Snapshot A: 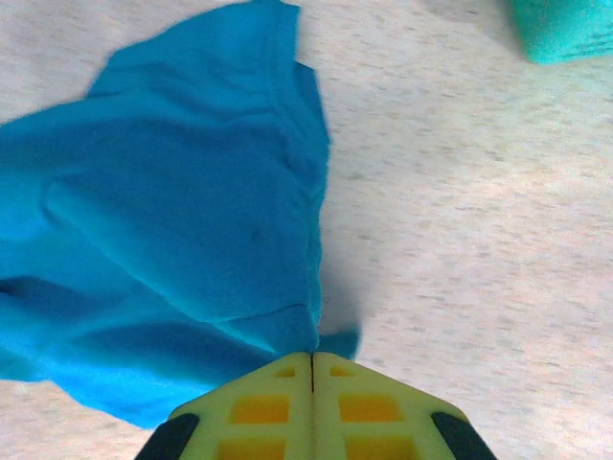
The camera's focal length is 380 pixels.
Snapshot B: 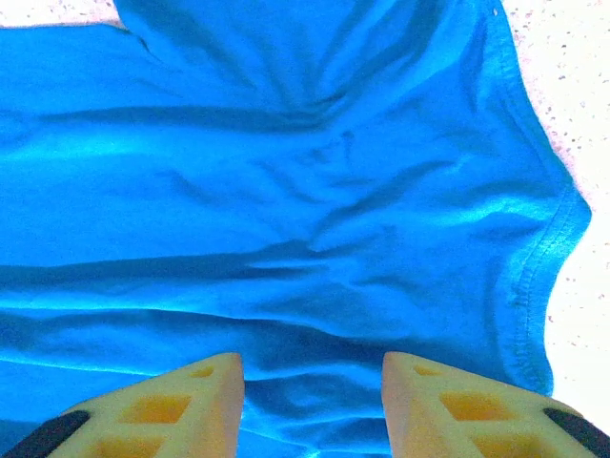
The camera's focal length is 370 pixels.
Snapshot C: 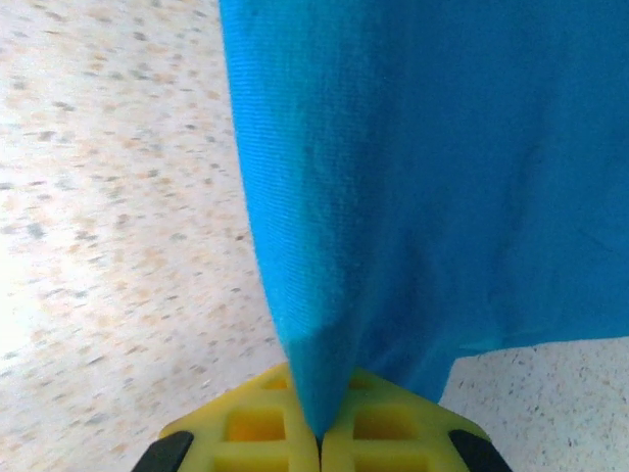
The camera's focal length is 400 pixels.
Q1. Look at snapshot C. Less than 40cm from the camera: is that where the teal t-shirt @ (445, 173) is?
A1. Yep

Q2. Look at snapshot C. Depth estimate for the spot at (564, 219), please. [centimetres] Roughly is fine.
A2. Around 19cm

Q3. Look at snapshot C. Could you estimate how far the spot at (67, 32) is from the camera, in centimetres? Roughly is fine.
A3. Around 13cm

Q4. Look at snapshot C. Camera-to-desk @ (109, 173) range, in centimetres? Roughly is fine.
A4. Around 14cm

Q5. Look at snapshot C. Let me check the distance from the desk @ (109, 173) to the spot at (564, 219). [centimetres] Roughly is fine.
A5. Around 20cm

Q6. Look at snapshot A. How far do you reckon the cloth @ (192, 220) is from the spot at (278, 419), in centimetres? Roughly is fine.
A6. Around 18cm

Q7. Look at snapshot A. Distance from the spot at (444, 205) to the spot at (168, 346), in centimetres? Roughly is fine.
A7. Around 20cm

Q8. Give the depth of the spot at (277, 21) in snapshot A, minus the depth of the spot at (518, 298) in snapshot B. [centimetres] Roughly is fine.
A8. 9cm

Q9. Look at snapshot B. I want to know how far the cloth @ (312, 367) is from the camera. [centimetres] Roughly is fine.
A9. Around 21cm

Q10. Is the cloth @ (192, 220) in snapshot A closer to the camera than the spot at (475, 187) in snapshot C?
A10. Nope

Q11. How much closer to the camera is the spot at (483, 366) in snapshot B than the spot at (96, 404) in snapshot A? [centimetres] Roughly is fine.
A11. 4cm

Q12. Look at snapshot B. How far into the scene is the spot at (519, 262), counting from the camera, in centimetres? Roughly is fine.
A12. Around 20cm

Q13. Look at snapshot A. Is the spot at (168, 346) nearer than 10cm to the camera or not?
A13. Nope

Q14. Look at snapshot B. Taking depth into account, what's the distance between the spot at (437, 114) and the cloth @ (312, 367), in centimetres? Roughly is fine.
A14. Around 15cm

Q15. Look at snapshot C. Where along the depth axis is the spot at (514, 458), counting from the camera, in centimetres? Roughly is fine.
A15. Around 23cm

